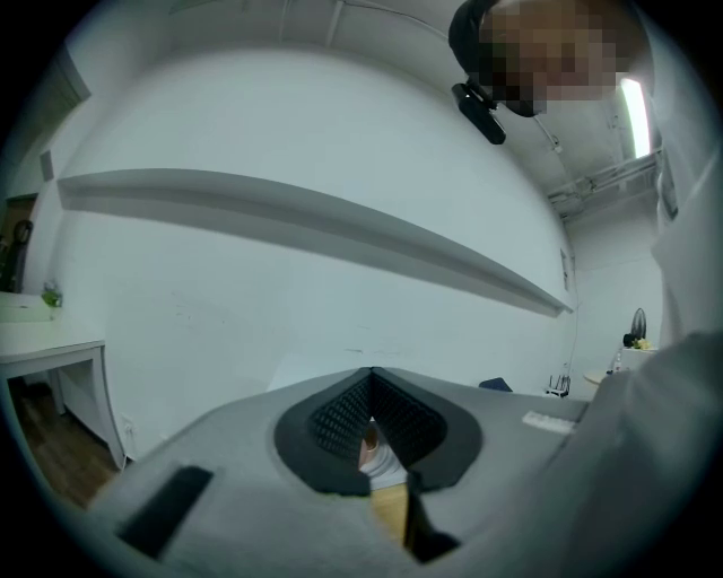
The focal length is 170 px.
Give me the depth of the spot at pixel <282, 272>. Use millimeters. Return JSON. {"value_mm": 590}
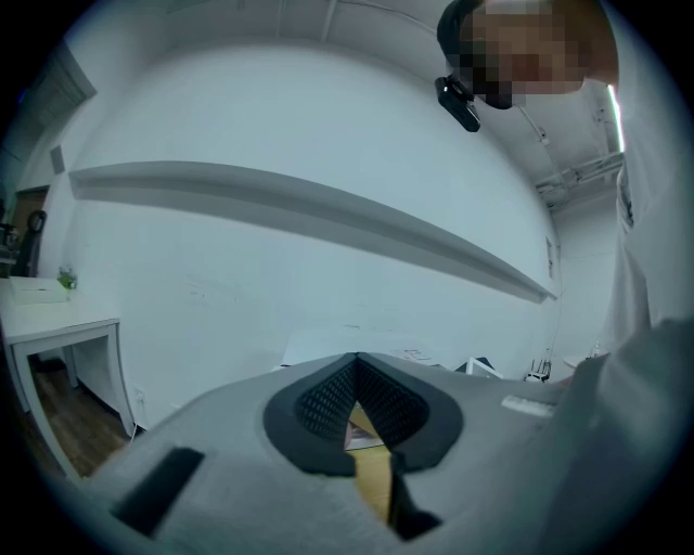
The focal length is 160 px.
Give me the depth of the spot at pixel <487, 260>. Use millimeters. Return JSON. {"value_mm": 909}
